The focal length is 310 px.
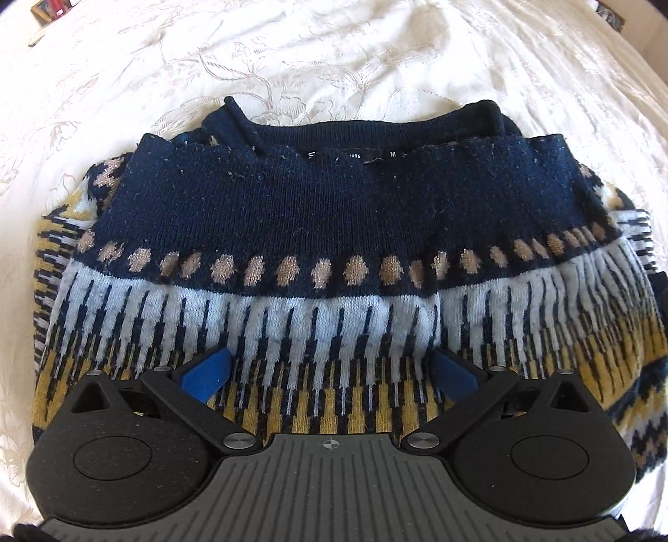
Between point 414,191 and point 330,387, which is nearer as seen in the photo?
point 330,387

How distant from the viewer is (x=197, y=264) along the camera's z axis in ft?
0.41

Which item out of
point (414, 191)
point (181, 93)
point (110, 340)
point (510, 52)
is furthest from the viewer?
point (510, 52)

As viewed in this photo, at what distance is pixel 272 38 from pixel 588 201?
0.28m

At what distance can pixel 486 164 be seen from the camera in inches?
5.95

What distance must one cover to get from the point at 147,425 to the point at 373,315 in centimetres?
8.9

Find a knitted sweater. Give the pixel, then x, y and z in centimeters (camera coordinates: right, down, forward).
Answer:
(334, 208), at (0.2, -3.1, 13.7)

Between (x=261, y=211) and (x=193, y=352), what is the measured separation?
68 millimetres

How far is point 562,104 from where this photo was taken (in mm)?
201

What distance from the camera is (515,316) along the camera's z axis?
0.12m

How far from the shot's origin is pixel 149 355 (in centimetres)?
11.6

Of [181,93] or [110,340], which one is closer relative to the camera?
[110,340]

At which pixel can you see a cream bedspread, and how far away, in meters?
(292,50), 0.202 meters

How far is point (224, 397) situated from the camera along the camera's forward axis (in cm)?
11.7

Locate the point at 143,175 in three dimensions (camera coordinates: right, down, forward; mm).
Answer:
(-97, -53, 134)

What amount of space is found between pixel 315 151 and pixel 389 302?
99mm

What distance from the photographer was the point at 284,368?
120 mm

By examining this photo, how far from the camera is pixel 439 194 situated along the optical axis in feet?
0.47

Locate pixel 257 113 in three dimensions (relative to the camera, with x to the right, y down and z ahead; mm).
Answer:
(-46, -105, 174)
